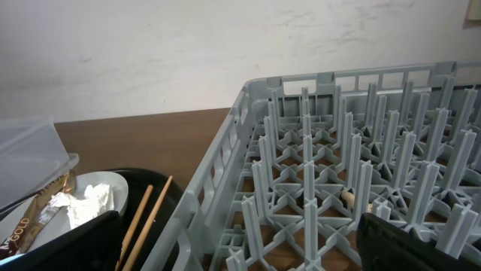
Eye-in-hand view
Can you tell me the distance from the gripper's fingers to the white tissue? I need it in inches. Digits only.
=> 12.4
